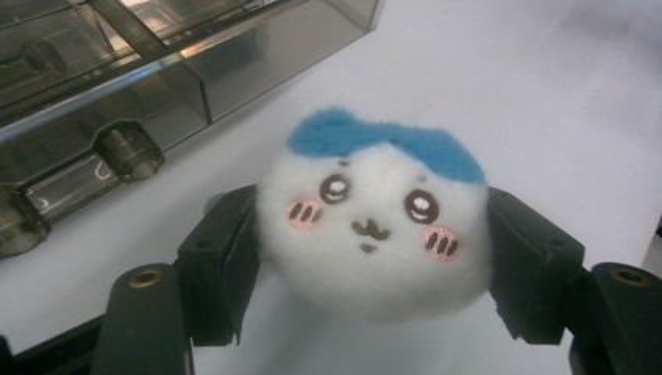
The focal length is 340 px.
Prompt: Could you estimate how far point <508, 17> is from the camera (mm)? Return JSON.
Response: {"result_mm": 280}

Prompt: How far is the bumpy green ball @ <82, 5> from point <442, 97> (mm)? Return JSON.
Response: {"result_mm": null}

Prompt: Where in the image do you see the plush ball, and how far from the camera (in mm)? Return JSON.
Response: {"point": [375, 227], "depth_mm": 75}

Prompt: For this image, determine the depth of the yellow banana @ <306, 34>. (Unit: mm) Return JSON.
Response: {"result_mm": null}

